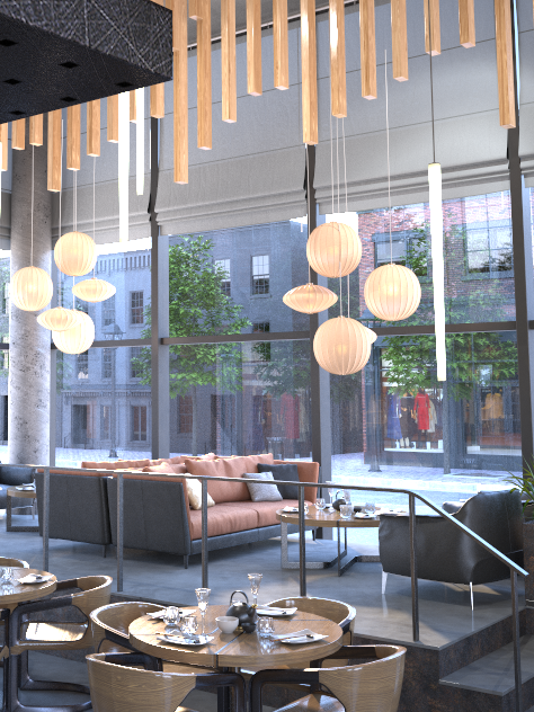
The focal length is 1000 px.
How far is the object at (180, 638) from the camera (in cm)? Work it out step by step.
Endpoints: (156, 637), (211, 639)
Actual span ≈ 27.0 cm
Span in the image = √((211 − 156)² + (639 − 637)²) = 55 px
Distance = focal length × actual span / span in the image = 1000 × 27.0 / 55 = 490.9 cm
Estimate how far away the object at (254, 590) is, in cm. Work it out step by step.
Endpoints: (249, 573), (255, 609)
Actual span ≈ 20.0 cm
Span in the image = √((255 − 249)² + (609 − 573)²) = 36 px
Distance = focal length × actual span / span in the image = 1000 × 20.0 / 36 = 555.6 cm
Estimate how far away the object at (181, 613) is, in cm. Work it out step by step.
Endpoints: (147, 615), (197, 608)
Actual span ≈ 27.7 cm
Span in the image = √((197 − 147)² + (615 − 608)²) = 50 px
Distance = focal length × actual span / span in the image = 1000 × 27.7 / 50 = 554.0 cm
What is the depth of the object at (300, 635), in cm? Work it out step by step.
Endpoints: (273, 640), (325, 634)
Actual span ≈ 25.1 cm
Span in the image = √((325 − 273)² + (640 − 634)²) = 52 px
Distance = focal length × actual span / span in the image = 1000 × 25.1 / 52 = 482.7 cm
